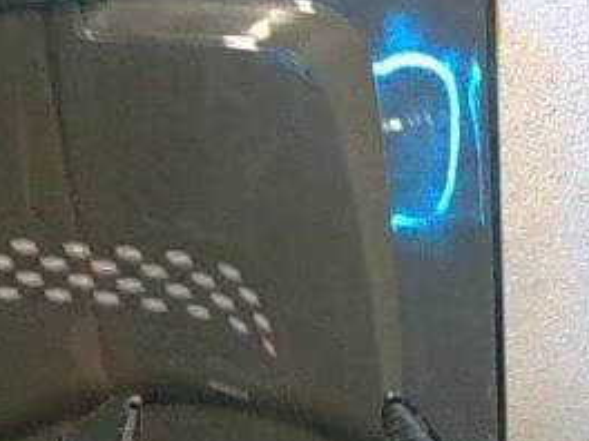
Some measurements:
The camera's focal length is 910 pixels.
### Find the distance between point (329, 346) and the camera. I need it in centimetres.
33.6 cm

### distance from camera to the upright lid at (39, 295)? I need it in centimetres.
36.5 cm

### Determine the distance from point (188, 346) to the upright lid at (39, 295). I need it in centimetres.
6.8 cm

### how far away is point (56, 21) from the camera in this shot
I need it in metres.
0.356 m

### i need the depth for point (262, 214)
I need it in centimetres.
34.1 cm

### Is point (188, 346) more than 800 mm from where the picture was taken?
no

